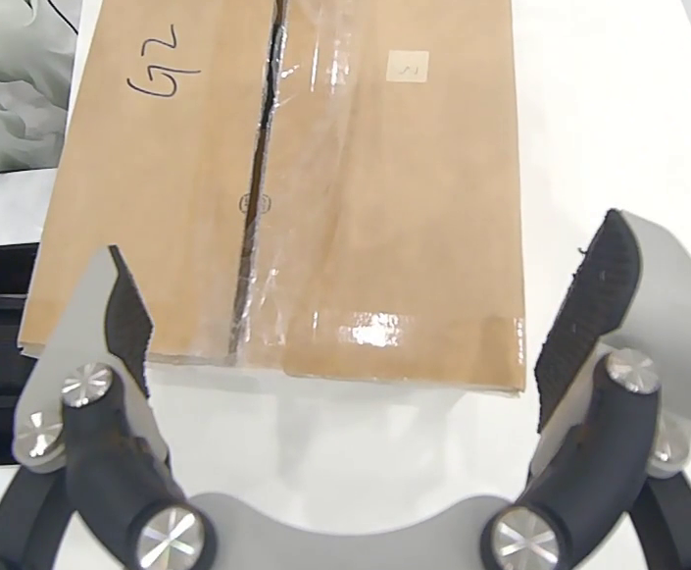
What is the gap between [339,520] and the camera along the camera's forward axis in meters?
0.350

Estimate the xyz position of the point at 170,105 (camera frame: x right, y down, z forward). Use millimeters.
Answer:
(-95, -94, 239)

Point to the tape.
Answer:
(308, 18)

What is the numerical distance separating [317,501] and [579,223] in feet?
0.935

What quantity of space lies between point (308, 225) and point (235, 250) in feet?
0.113

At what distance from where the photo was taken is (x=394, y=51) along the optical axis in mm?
222

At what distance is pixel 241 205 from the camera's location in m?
0.217

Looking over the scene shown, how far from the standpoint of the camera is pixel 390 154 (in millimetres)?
213

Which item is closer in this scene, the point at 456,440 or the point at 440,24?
the point at 440,24

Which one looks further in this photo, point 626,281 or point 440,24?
point 440,24

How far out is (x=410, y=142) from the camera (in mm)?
213

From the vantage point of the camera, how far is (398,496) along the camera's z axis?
0.345m

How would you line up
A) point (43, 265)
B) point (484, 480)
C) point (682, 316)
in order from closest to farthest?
point (682, 316) → point (43, 265) → point (484, 480)

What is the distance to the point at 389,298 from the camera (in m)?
0.201

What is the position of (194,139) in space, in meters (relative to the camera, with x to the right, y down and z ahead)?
(-0.078, -0.073, 0.231)

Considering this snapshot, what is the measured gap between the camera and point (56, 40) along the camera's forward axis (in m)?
0.732

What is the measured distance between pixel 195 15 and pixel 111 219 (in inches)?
4.86

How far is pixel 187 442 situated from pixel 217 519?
343 mm
